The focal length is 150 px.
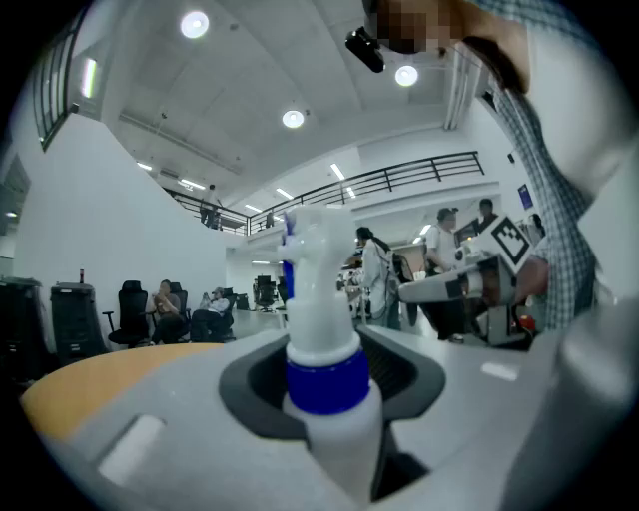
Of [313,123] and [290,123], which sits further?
[313,123]

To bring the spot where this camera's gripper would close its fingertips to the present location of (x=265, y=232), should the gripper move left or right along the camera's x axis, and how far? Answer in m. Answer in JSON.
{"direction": "left", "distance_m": 1.613}

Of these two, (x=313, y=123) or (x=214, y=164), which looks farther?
(x=214, y=164)

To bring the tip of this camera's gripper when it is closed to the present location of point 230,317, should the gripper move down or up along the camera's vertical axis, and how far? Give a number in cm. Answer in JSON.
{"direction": "down", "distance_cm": 96.5}

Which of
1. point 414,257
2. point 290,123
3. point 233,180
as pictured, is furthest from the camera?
point 414,257

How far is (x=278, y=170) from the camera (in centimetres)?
423.8

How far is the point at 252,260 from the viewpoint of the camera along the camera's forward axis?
5.548m

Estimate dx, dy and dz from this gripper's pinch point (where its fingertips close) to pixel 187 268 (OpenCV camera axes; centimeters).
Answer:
(-214.9, 18.6, 181.8)

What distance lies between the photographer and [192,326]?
146.6cm

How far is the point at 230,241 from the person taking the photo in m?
4.085

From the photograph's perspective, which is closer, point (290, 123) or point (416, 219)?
point (290, 123)

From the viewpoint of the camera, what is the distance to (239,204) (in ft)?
20.778

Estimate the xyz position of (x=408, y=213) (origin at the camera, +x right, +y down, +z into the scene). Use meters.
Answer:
(1.951, -0.919, 3.045)

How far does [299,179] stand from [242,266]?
3.968m

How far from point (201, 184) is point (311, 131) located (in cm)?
451.2

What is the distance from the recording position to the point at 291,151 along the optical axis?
13.169 feet

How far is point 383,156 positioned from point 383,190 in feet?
3.459

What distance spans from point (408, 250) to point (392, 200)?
4.031 m

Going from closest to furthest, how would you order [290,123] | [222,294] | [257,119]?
[222,294], [290,123], [257,119]

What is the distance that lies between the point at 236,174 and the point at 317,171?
302.5 centimetres

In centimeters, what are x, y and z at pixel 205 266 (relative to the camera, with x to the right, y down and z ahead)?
(-203.8, 22.8, 225.1)

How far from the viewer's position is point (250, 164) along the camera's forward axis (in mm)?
4628

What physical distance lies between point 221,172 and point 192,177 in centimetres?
118.3

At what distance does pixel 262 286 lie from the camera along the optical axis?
16.559 feet

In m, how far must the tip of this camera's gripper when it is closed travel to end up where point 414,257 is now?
7.079

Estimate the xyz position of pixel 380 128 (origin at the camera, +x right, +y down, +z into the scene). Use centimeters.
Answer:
(153.9, -328.2, 310.0)

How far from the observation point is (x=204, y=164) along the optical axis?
3.884m
